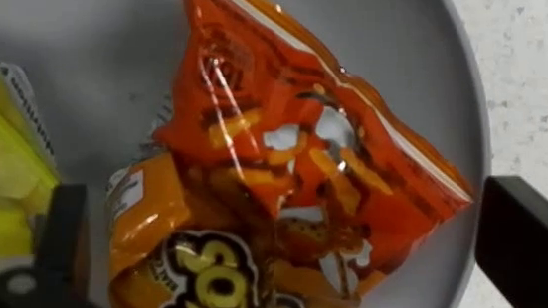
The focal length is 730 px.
From the lens, point <508, 279> is about 15.9 centimeters away.
From the lens, point <206, 267> is about 19.1 centimeters away.
From the lens, the orange bag seen at <272, 184> is about 18.4 centimeters away.
From the lens, point <475, 162> is about 24.8 centimeters away.
From the lens, point <472, 189> is about 25.2 centimeters away.
From the lens, point <384, 43> is about 23.2 centimeters away.
A string stretched from point <313, 282> to the orange bag seen at <272, 184> would measure 3.3 centimeters.
The camera sees point <313, 282> at a depth of 20.0 centimeters.
